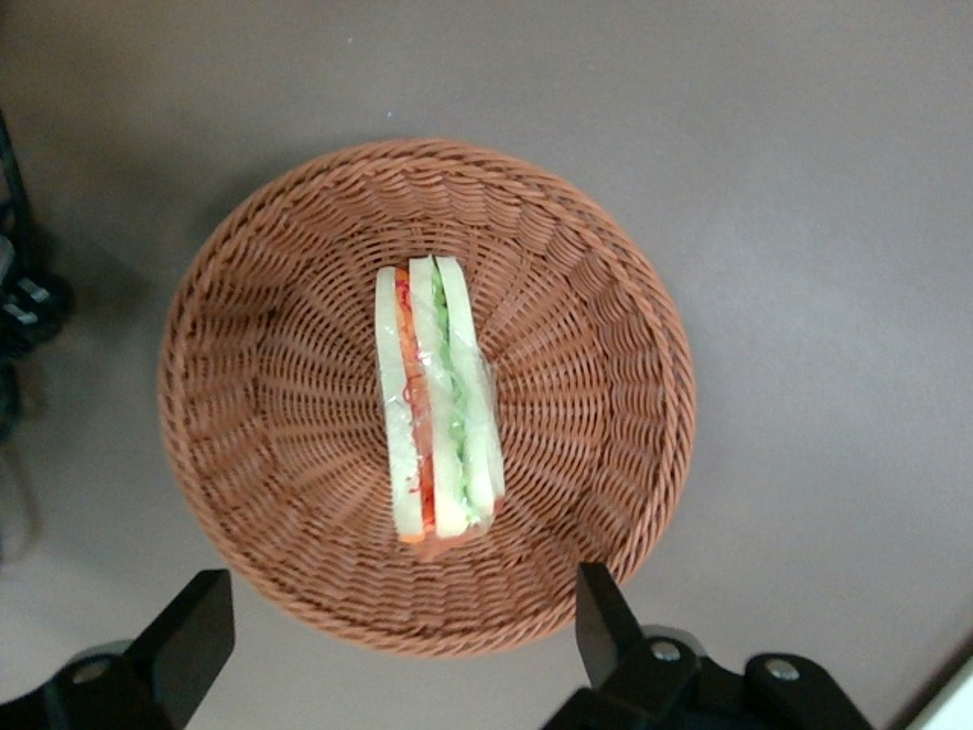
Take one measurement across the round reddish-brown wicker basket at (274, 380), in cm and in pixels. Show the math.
Actual span ~ 29.0 cm
Edge pixels: (218, 548), (635, 245)
Span in pixels = sqrt((635 - 218)**2 + (548 - 245)**2) = 515 px
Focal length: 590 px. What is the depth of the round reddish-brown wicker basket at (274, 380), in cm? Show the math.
Depth = focal length * actual span / span in pixels = 590 * 29.0 / 515 = 33.2 cm
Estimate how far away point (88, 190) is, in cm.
35.3
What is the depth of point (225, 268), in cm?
30.9
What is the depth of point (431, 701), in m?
0.428
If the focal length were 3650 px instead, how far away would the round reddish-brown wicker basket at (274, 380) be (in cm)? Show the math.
Depth = focal length * actual span / span in pixels = 3650 * 29.0 / 515 = 205.5 cm
